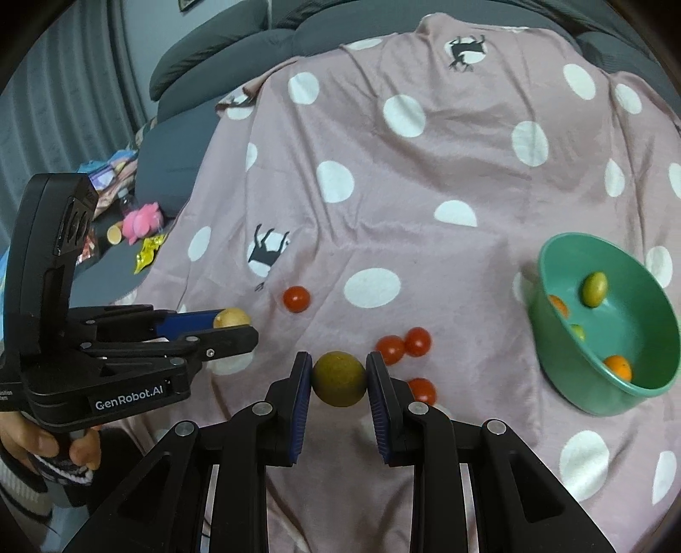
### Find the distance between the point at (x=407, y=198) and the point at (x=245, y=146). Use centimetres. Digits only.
32.5

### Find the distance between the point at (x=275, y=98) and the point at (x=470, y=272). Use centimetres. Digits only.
44.5

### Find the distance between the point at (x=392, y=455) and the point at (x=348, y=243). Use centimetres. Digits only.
33.8

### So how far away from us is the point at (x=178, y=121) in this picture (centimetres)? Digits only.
56.9

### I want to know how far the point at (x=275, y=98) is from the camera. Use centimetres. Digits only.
38.0

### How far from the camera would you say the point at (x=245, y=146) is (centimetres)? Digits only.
43.1

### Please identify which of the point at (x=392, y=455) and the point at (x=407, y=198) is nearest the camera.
point at (x=392, y=455)

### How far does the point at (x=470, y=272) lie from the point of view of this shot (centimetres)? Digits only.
28.7

